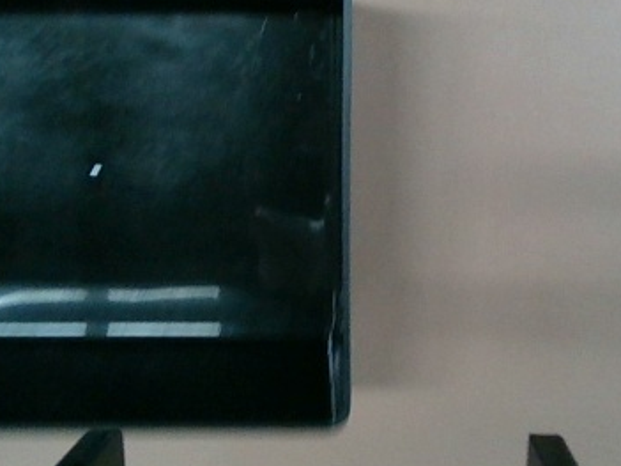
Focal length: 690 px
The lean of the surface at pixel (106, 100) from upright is 89°.
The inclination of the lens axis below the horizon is 73°.
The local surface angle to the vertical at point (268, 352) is 3°.
